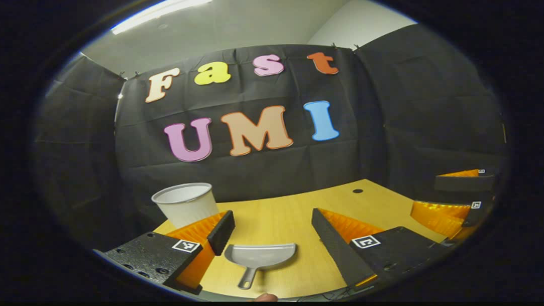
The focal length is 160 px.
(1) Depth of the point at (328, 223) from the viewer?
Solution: roughly 0.108 metres
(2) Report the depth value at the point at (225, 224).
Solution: roughly 0.124 metres
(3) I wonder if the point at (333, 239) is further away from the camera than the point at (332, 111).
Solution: no
